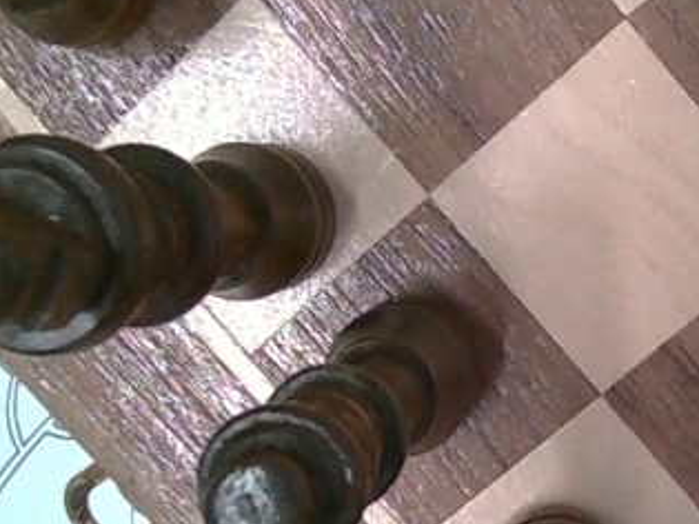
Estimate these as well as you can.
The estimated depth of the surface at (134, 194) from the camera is 0.08 metres.
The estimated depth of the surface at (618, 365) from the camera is 0.11 metres.
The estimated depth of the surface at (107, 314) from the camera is 0.08 metres.
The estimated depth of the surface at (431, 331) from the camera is 0.11 metres.
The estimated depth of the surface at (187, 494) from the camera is 0.13 metres.
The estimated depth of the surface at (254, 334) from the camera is 0.12 metres.
